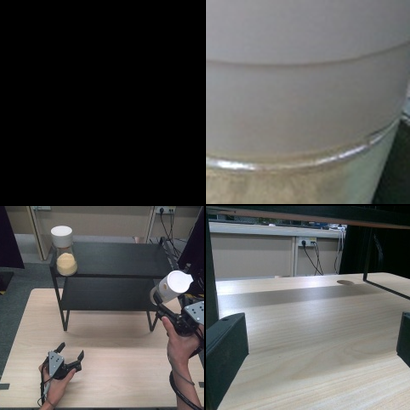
Input: Work out how far the jar located at (243,142) is from the camera's viewpoint. Measure in centimeters. Round it.
Output: About 7 cm
Input: Distance of pixel (267,148) from the lens (centimeters)? Round it.
Output: About 7 cm
Input: Along the viewing direction, how far away is pixel (269,188) (centimeters)? Round it.
Output: About 7 cm
Input: Kindly provide the distance between pixel (269,188) and the jar located at (243,142). Measure in centimeters. Round it.
Output: About 1 cm
Input: How far away does pixel (285,81) sit from the point where this was shot (centimeters)? Round it.
Output: About 6 cm
Input: How far from the camera would you say pixel (207,146) is (centimeters)? Round it.
Output: About 7 cm
Input: Looking at this photo, what's the depth of pixel (231,83) (centimeters)? Round it.
Output: About 6 cm
